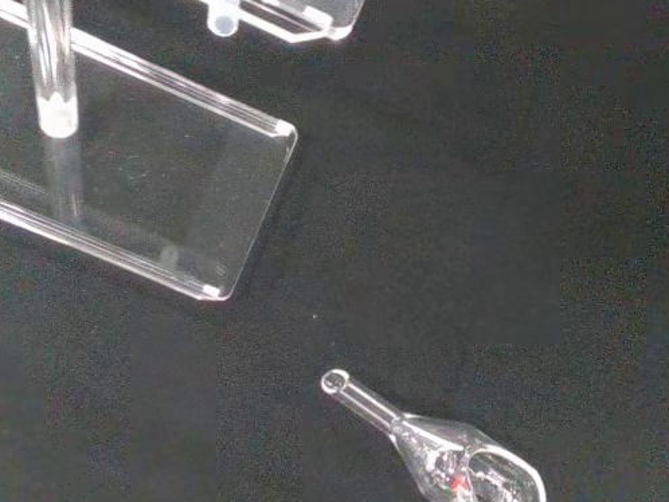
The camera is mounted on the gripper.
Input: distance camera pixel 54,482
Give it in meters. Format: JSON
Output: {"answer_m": 0.312}
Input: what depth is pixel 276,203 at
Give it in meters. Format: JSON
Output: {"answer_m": 0.377}
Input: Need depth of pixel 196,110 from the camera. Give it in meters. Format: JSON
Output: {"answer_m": 0.381}
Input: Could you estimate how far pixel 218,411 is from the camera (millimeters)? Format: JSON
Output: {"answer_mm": 338}
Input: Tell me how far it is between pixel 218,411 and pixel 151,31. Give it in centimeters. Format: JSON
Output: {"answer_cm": 18.5}
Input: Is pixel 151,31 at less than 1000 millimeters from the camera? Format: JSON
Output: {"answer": true}
